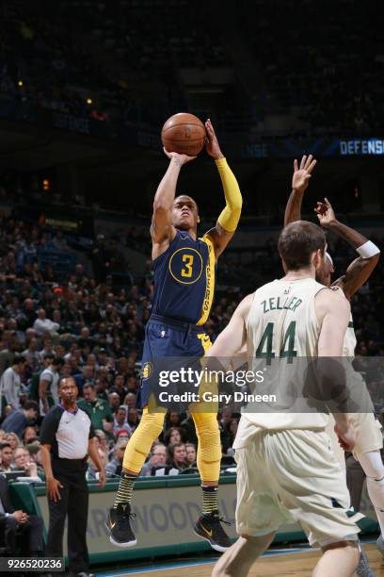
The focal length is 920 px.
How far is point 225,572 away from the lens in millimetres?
4828

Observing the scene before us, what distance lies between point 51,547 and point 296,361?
5.72 meters

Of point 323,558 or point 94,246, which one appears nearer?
point 323,558

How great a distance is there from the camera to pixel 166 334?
676 centimetres

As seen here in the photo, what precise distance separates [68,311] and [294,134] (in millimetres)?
13842

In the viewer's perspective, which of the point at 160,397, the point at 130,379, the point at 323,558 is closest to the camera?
the point at 323,558

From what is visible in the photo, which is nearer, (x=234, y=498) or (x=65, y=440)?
(x=65, y=440)

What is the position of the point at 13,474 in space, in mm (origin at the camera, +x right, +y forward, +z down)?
(-1903, 9836, 1984)

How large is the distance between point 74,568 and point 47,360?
19.0ft

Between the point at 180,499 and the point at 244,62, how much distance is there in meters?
24.9

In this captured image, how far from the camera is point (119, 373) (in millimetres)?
16688

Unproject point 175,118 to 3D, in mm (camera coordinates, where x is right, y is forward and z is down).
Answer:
(-121, 6797, -1253)

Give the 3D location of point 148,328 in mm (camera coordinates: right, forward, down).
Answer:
(-324, 6828, 296)

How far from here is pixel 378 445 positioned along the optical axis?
7133mm

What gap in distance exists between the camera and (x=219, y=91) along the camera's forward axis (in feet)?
113

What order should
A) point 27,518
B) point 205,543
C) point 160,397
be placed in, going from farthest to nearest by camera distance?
point 205,543 > point 27,518 > point 160,397

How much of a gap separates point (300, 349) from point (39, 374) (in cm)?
1028

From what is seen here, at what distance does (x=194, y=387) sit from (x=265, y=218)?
2675cm

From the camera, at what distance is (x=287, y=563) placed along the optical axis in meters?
10.0

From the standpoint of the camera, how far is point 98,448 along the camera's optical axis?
11.3 m

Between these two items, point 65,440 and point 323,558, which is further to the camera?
point 65,440

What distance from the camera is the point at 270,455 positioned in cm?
464

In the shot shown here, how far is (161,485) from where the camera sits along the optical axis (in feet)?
37.5
